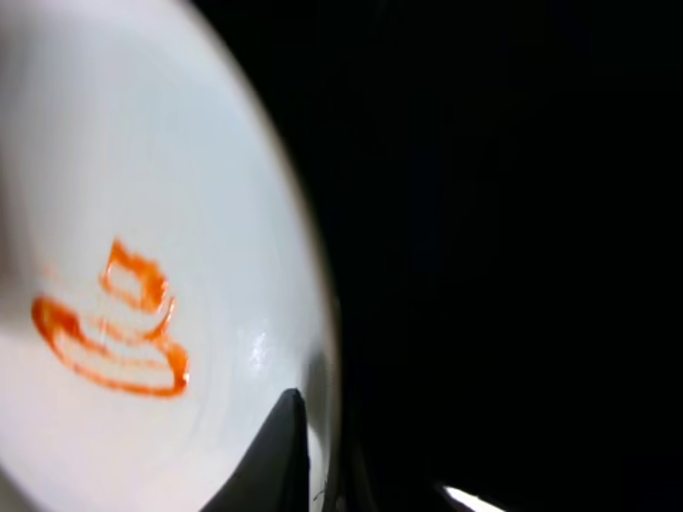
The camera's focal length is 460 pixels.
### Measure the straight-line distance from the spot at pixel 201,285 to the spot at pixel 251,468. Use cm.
5.0 cm

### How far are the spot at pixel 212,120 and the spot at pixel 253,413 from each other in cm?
6.6 cm

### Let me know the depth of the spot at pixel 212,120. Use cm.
9.8 cm

